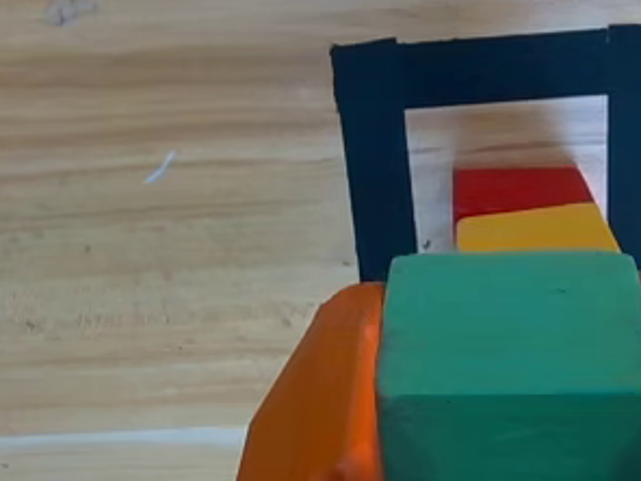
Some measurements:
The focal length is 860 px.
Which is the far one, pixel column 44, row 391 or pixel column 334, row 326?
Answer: pixel column 44, row 391
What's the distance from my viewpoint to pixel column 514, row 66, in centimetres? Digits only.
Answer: 25.2
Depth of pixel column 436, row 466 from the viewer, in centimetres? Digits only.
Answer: 11.7
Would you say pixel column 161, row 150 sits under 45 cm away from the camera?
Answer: Yes.
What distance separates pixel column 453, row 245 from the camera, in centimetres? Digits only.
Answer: 27.6
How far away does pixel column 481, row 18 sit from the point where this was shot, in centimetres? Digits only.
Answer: 24.9
